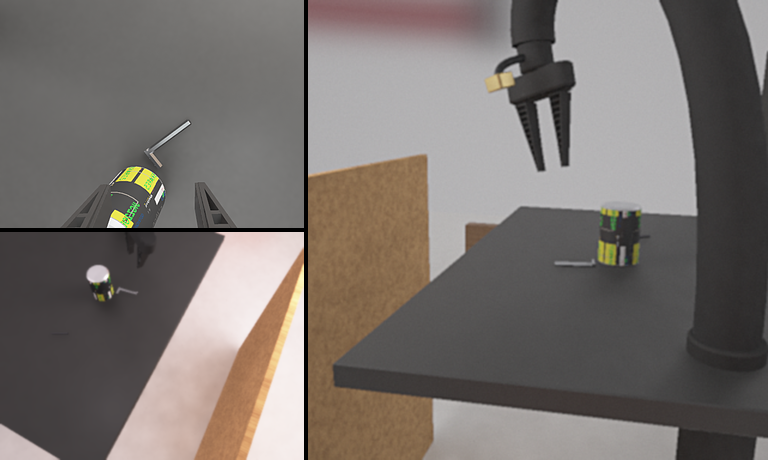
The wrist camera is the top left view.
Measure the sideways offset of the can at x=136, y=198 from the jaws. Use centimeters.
Left: 2.6 centimeters
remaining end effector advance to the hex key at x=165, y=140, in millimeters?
171 millimeters
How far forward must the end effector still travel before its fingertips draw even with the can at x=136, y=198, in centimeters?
11.9 centimeters
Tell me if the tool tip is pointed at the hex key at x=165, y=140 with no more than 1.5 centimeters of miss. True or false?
False
